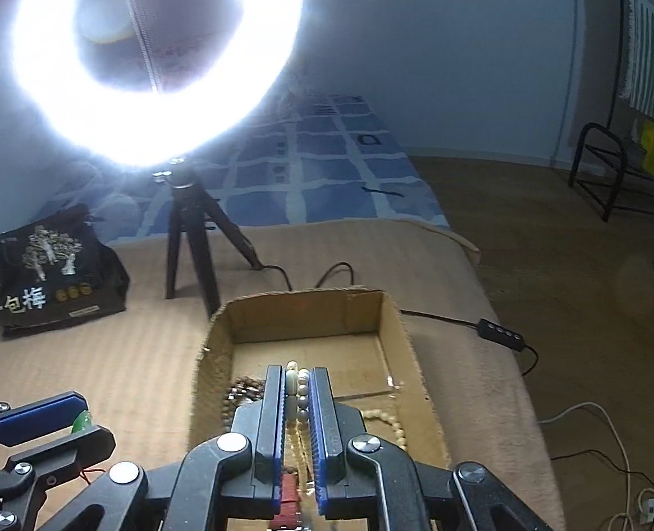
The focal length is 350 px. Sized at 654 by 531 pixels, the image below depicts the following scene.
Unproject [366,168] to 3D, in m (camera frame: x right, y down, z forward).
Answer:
(0.089, -0.214, 0.740)

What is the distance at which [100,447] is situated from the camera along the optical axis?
115mm

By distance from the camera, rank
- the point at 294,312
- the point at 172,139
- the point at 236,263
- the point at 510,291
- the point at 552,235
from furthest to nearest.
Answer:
the point at 552,235, the point at 510,291, the point at 236,263, the point at 294,312, the point at 172,139

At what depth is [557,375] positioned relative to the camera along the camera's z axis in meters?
0.67

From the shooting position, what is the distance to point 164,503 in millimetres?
57

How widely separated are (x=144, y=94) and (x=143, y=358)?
0.28 meters

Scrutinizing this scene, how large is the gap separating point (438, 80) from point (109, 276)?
1561 mm

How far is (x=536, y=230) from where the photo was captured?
113.6 cm

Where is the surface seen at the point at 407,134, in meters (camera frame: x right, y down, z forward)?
(0.397, -0.631, 1.560)

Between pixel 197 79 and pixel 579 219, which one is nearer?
pixel 197 79

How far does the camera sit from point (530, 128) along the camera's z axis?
59.62 inches

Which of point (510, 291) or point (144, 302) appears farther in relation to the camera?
point (510, 291)

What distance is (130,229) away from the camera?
568mm

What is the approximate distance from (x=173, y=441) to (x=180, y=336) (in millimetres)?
133

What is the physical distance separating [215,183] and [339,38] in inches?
40.00

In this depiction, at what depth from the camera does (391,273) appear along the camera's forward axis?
44.8cm

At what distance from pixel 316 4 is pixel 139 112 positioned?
52.35 inches

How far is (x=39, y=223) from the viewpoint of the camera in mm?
306

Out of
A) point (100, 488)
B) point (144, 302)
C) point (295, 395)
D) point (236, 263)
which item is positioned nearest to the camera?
point (100, 488)

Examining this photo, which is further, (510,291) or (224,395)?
(510,291)

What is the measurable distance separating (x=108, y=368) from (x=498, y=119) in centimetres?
184.8

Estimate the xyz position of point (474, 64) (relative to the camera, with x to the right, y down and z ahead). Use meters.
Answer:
(0.714, -0.947, 1.325)

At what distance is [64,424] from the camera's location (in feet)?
0.41
